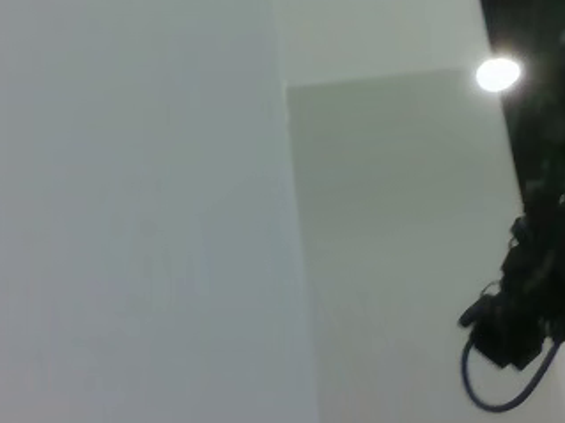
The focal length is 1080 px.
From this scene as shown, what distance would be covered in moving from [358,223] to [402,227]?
0.250 ft

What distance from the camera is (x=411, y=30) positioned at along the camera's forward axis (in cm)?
202.8

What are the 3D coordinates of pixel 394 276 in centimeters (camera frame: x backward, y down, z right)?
(-182.0, 11.0, 18.8)

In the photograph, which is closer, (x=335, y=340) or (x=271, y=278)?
(x=271, y=278)

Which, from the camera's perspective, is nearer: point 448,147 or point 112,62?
point 112,62

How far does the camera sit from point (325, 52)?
2.014m

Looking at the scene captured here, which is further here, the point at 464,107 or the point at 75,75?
the point at 464,107

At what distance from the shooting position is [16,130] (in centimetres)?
91.6

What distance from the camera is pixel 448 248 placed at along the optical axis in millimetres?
1837

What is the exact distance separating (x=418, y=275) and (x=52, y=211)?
1.028 m

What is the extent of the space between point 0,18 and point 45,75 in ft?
0.240

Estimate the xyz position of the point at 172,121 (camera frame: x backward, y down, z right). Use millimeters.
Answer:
(-919, -77, -94)

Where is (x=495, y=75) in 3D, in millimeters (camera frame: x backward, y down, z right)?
(-1983, -253, 394)

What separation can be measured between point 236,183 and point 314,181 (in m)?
1.014

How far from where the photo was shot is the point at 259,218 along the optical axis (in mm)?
880

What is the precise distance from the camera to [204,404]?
81.8 cm

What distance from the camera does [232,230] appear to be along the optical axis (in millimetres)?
876

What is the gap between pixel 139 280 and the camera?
86.0 centimetres

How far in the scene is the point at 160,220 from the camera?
88.0 centimetres

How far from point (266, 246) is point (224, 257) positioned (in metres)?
0.035

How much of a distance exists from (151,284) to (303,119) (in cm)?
112.8
